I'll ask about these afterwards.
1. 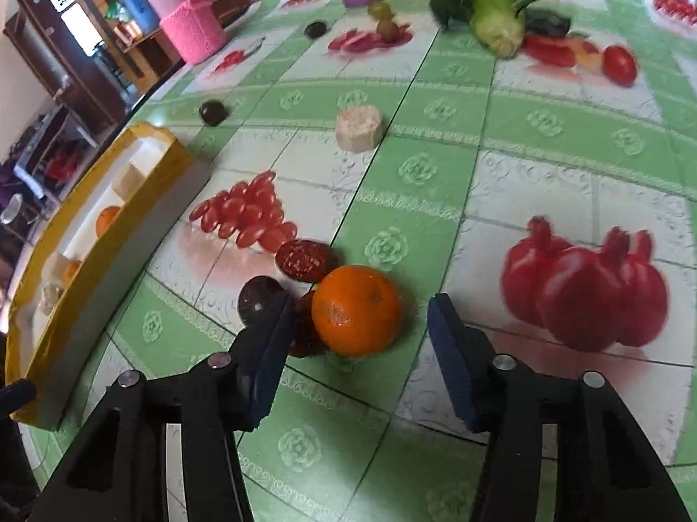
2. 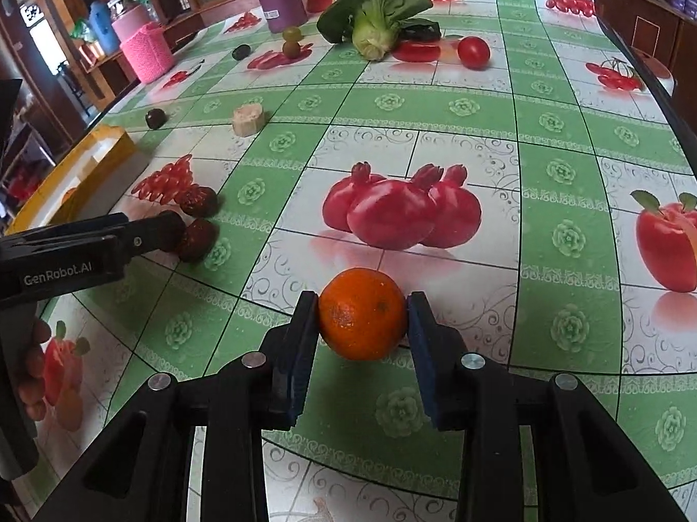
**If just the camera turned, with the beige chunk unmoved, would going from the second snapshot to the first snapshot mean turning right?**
no

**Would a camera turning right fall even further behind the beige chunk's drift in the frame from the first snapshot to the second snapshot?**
yes

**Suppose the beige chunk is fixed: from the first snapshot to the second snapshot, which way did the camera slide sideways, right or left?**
right

